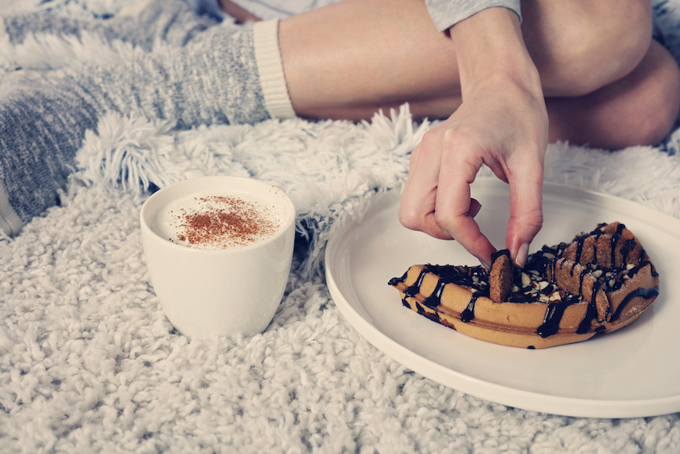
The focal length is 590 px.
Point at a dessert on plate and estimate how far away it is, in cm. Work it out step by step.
Location: (541, 292)
Edge pixels: (404, 305), (658, 276)
Span in pixels = sqrt((658 - 404)^2 + (305 - 276)^2) = 256 px
Physical span: about 15.8 cm
Depth = focal length * physical span / span in pixels = 590 * 15.8 / 256 = 36.4 cm
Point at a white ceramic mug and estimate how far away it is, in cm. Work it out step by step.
Location: (219, 271)
Edge pixels: (217, 177), (220, 333)
Span in pixels = sqrt((220 - 217)^2 + (333 - 177)^2) = 156 px
Physical span: about 9.2 cm
Depth = focal length * physical span / span in pixels = 590 * 9.2 / 156 = 34.8 cm
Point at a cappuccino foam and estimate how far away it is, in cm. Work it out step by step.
Location: (217, 221)
Edge pixels: (153, 221), (281, 221)
Span in pixels = 281 - 153 = 128 px
Physical span: about 7.5 cm
Depth = focal length * physical span / span in pixels = 590 * 7.5 / 128 = 34.6 cm
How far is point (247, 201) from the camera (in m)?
0.38
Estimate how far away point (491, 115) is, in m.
0.37
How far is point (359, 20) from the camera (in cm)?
56.0
